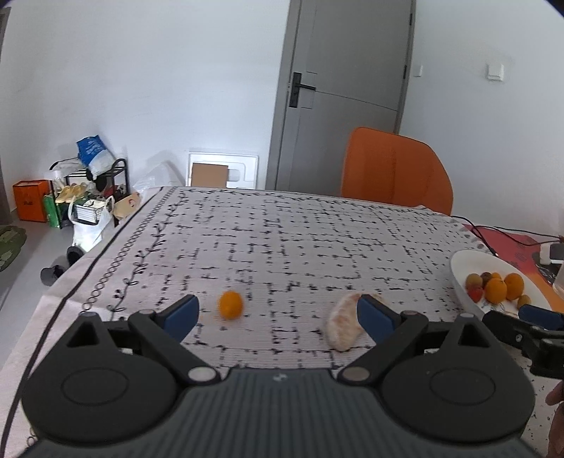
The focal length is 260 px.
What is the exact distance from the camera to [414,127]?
1.46 meters

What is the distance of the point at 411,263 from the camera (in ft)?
1.17

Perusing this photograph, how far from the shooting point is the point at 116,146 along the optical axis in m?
1.53

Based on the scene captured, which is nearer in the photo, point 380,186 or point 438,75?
point 380,186

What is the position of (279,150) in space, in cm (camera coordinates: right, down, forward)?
(-0.3, -56.0, 167.3)

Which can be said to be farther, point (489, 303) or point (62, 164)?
point (62, 164)

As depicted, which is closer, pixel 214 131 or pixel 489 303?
pixel 489 303

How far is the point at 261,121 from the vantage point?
61.92 inches

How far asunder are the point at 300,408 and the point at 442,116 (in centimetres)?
160.6

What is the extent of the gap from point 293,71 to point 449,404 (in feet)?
5.72

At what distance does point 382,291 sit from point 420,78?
1.70 metres

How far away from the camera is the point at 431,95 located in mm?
1234

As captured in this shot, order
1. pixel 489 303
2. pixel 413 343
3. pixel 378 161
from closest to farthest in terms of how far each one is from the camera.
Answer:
pixel 413 343 → pixel 489 303 → pixel 378 161

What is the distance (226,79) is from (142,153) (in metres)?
0.77

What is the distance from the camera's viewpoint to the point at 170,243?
328 millimetres

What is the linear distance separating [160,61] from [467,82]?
1.81 metres

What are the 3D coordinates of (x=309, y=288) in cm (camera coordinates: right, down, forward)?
(3.3, 5.8, 28.5)

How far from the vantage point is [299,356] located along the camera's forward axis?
0.21m

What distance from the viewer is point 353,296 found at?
0.830 ft

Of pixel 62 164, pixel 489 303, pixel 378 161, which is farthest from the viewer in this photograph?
pixel 62 164

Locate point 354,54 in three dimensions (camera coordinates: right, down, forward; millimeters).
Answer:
(491, -1191, 1375)

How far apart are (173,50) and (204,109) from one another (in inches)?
18.80

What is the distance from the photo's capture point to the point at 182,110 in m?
1.48
